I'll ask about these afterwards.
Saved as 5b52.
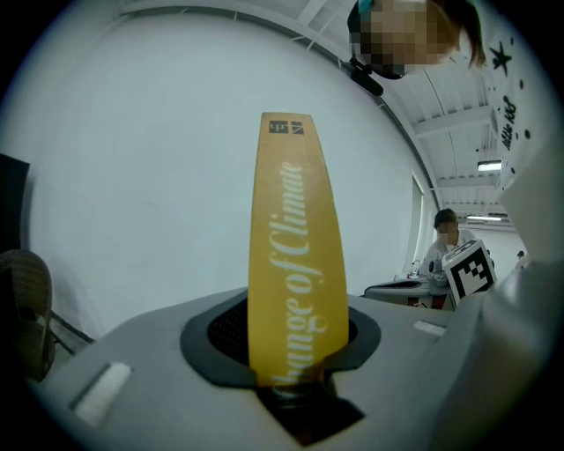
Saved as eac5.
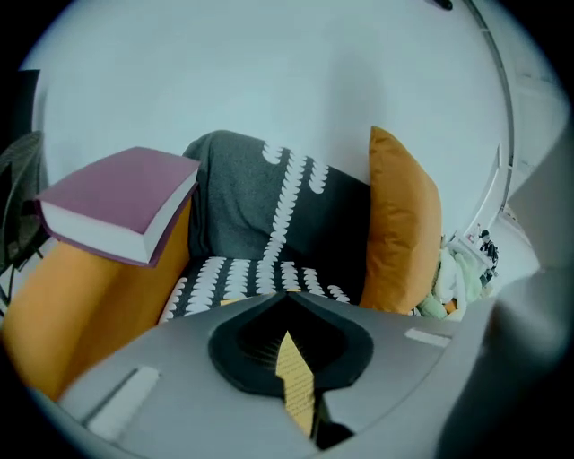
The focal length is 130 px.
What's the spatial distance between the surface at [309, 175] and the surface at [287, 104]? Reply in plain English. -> It comes to 197 millimetres.
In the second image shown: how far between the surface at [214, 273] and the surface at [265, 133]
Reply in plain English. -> I get 368 millimetres.
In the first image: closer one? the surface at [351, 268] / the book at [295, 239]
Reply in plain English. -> The book at [295, 239], it seems.
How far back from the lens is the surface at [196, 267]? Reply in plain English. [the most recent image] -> 276 millimetres or so.
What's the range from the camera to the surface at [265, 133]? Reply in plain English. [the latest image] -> Around 307 millimetres.
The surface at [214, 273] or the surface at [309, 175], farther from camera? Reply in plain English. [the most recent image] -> The surface at [309, 175], by depth.
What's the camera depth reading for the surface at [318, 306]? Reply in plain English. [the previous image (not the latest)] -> Close to 62 millimetres.
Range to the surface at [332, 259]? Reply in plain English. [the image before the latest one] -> 72 millimetres.
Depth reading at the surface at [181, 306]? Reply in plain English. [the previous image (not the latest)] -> Looks like 64 millimetres.
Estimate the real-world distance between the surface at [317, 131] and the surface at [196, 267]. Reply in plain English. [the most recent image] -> Estimated: 464 millimetres.
